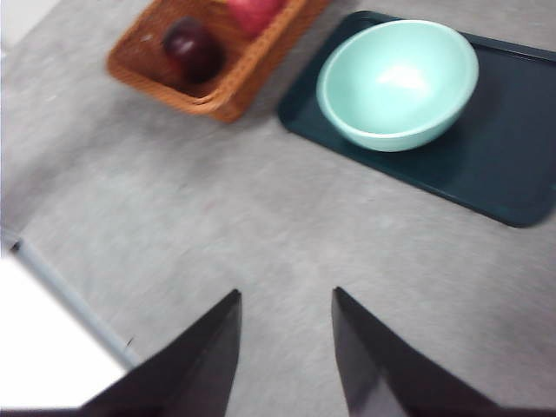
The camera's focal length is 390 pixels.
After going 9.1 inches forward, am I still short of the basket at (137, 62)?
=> Yes.
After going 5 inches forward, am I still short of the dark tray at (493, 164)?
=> Yes.
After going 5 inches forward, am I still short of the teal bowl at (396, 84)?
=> Yes.
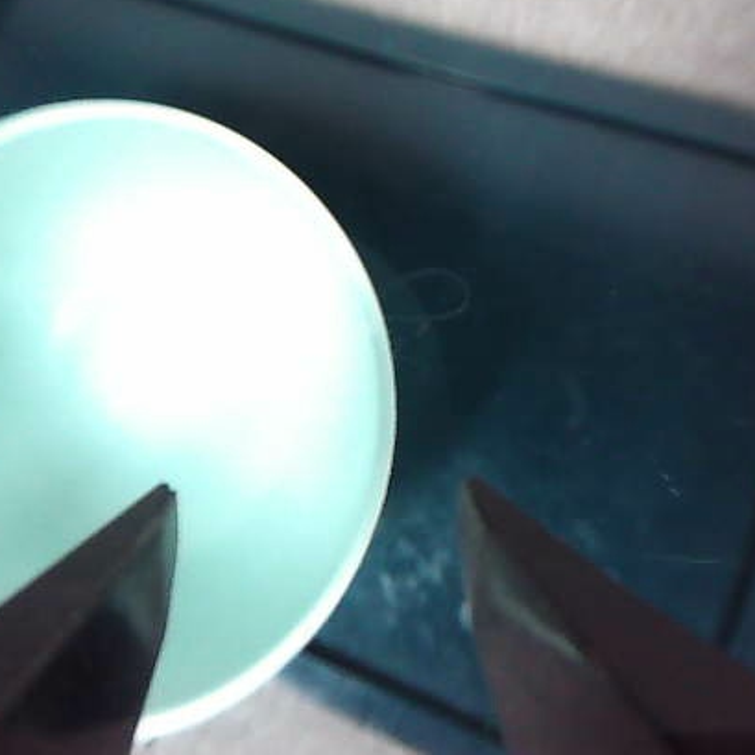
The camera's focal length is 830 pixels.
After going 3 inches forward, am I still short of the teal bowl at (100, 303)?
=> Yes.
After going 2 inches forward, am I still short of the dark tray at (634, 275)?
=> Yes.
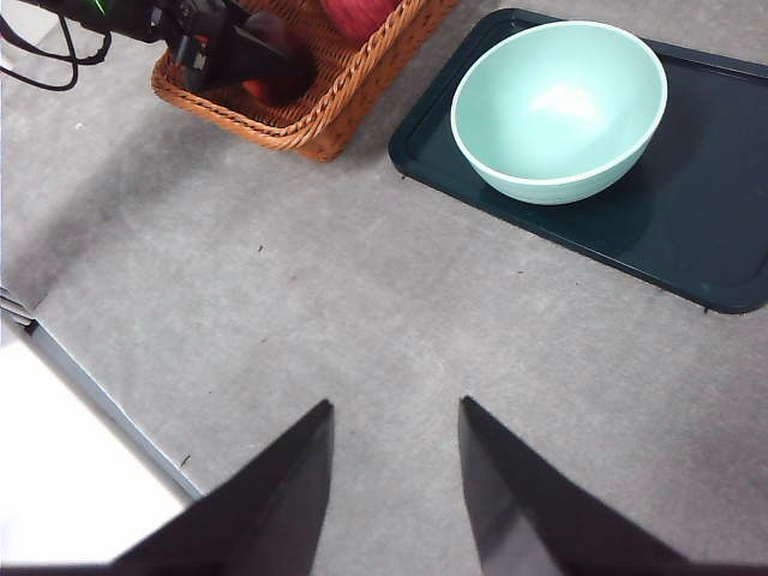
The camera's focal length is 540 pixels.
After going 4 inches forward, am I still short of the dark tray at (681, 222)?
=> Yes.
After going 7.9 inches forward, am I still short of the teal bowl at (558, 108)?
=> Yes.
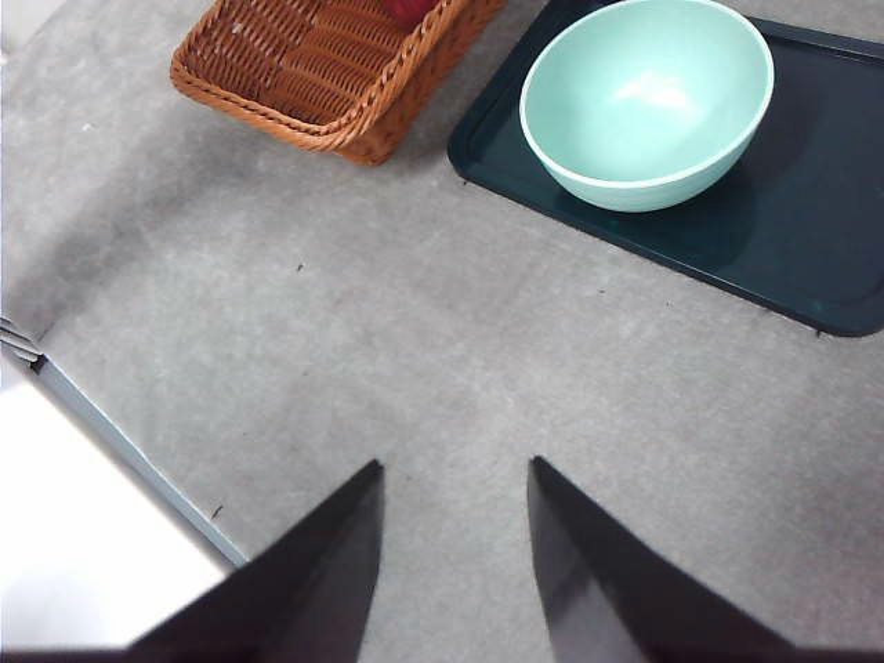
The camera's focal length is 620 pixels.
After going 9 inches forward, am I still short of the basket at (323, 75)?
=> Yes.
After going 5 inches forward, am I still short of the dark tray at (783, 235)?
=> Yes.
